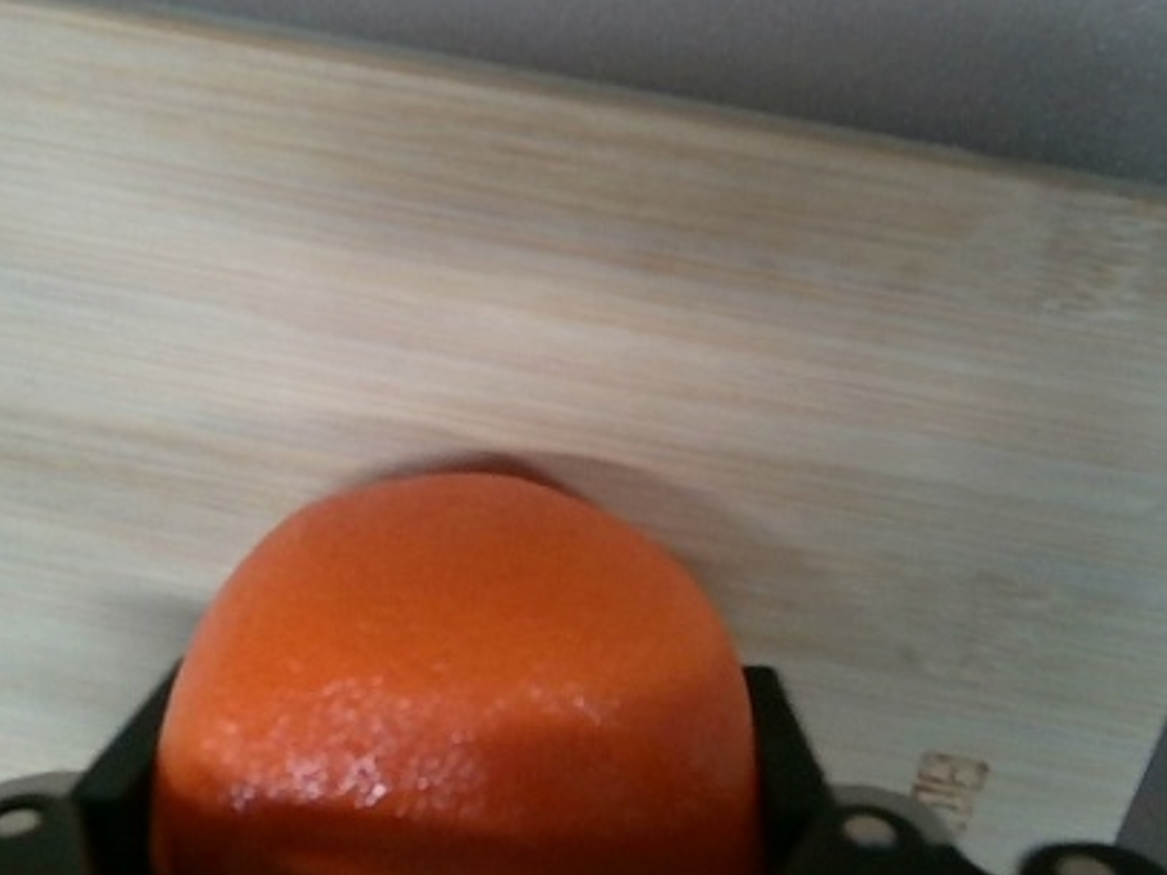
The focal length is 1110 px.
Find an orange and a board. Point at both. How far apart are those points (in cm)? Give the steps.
Orange: at (459, 744), depth ≈ 11.2 cm
Board: at (27, 293), depth ≈ 15.2 cm
Difference in the image plane ≈ 7.8 cm
Depth difference = 15.2 − 11.2 = 4.0 cm
Total distance = √(difference in the image plane² + depth difference²) = √(7.8² + 4.0²) = 8.8 cm
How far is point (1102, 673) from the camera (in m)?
0.16
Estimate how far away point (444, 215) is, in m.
0.14
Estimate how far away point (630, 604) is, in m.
0.12
